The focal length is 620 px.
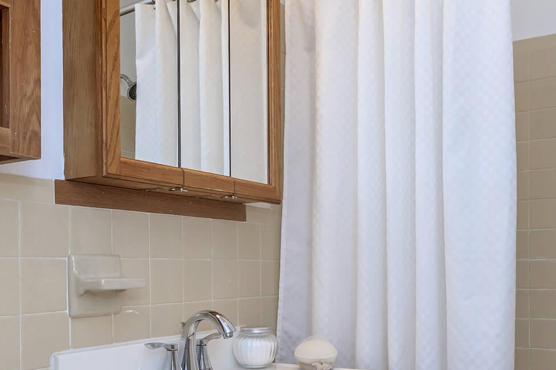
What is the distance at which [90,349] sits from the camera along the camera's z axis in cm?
140

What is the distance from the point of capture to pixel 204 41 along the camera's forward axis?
175 cm

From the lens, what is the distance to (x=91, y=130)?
1380mm

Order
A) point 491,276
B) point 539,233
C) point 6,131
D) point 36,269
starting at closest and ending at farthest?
point 6,131
point 36,269
point 491,276
point 539,233

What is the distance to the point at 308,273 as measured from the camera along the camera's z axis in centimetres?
201

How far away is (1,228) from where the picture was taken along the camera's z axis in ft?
4.19

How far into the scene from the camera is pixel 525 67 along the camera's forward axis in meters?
2.48

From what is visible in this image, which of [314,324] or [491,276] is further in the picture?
[314,324]

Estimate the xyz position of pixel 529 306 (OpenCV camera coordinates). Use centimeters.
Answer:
(100, 48, 233)

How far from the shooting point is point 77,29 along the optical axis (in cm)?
143

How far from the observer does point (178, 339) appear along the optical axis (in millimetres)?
1597

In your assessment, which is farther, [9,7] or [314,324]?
[314,324]

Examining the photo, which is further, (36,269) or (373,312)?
(373,312)

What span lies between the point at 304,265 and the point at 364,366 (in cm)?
41

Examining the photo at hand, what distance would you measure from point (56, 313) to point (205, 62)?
773 mm

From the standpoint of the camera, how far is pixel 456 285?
1603mm

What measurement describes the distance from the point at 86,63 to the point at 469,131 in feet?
3.14

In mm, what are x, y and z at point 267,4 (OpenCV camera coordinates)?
(-21, -538, 2013)

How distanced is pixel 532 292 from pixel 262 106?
51.0 inches

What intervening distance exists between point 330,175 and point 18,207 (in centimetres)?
92

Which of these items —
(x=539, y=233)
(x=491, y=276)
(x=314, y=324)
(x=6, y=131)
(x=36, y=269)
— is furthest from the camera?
(x=539, y=233)

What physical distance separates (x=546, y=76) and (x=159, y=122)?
5.33 feet

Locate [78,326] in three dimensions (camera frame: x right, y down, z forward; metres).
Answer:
(-0.44, 0.32, 1.39)
